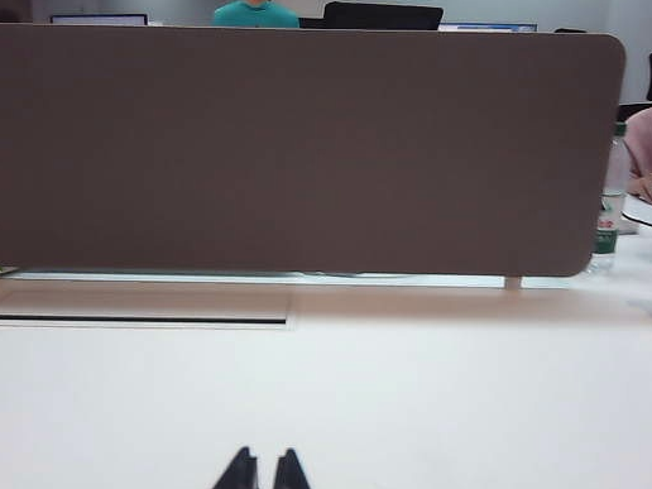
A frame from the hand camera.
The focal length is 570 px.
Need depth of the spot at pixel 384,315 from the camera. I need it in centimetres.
around 72.8 cm
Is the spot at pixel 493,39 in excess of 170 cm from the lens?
nope
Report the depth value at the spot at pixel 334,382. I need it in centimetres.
around 56.8 cm
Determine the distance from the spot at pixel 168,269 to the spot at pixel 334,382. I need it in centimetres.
around 35.9 cm
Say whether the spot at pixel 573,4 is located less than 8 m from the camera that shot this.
yep
